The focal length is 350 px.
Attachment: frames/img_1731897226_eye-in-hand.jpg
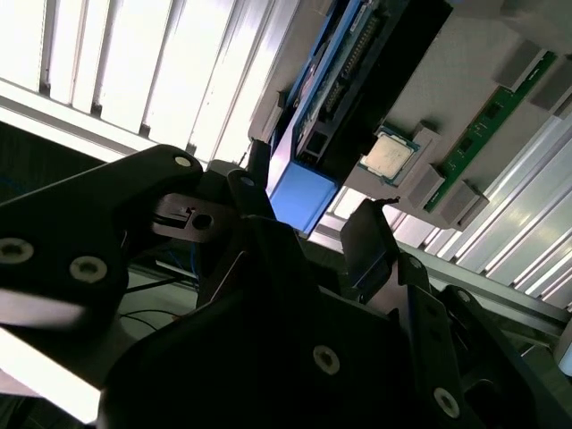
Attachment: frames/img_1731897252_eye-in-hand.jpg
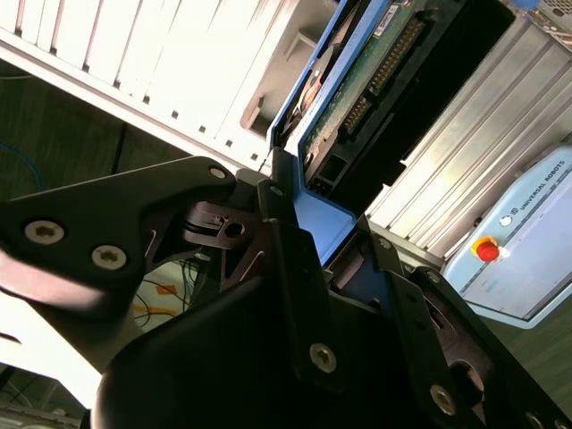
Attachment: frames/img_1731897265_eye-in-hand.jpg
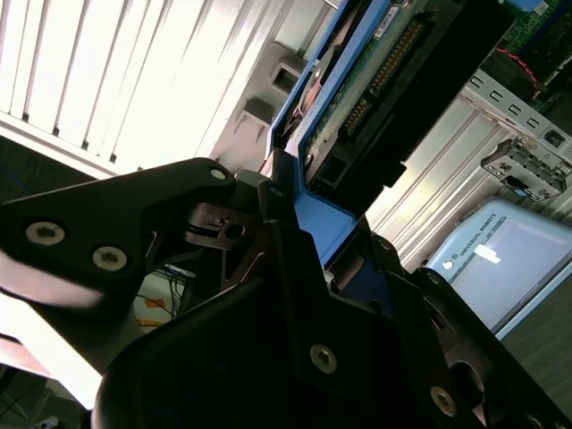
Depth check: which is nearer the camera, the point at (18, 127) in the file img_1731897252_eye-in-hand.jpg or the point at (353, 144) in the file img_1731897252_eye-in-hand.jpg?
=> the point at (353, 144) in the file img_1731897252_eye-in-hand.jpg
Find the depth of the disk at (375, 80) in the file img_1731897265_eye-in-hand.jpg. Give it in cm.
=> 11.7 centimeters
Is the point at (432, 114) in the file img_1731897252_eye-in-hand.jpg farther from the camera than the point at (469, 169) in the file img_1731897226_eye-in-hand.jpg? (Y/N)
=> N
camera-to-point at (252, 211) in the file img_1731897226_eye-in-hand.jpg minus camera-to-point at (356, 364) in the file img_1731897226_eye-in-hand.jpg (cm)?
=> 2.7 centimeters
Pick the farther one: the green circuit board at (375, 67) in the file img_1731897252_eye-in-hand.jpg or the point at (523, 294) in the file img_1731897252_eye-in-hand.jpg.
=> the point at (523, 294) in the file img_1731897252_eye-in-hand.jpg
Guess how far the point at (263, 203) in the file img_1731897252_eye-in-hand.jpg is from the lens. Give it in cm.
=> 10.8 centimeters
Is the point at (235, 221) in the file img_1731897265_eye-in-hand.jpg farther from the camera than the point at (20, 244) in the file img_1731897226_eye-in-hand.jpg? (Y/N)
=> Y
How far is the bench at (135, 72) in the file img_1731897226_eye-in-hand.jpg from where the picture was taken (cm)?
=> 26.6 centimeters
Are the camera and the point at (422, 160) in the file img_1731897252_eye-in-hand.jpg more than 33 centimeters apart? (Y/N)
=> Y
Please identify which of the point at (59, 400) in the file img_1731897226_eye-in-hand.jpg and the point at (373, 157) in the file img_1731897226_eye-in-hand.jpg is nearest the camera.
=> the point at (59, 400) in the file img_1731897226_eye-in-hand.jpg
